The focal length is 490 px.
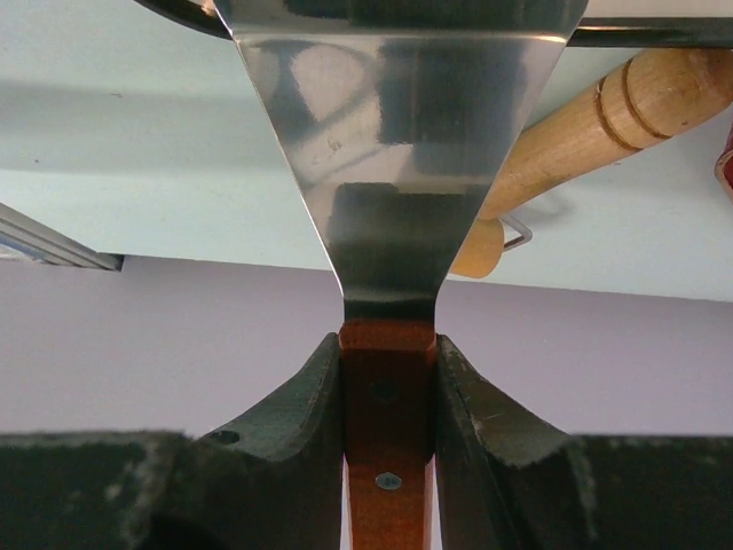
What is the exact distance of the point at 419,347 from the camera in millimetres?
115

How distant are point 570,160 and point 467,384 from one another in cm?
12.4

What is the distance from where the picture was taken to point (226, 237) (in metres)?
0.404

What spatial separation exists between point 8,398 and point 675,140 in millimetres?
628

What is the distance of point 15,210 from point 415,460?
410mm

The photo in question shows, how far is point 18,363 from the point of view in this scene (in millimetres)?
536

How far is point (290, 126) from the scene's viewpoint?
0.317ft

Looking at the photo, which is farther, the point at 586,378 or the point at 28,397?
the point at 28,397

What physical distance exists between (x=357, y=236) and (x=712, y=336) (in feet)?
1.699

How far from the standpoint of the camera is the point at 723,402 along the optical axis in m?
0.465

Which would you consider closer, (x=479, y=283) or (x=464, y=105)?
(x=464, y=105)

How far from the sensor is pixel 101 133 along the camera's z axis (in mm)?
254

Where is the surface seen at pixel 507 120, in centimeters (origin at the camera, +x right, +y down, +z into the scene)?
(2.7, -3.0, 9.4)

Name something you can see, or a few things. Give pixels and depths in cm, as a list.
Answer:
- steel scraper (395, 115): 9.3 cm

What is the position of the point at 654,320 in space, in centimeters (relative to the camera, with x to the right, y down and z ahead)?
(29.6, 4.6, 48.9)

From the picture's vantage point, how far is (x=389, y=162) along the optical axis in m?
0.099

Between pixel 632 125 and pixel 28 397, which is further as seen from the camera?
pixel 28 397

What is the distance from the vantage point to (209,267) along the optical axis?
1.781 feet
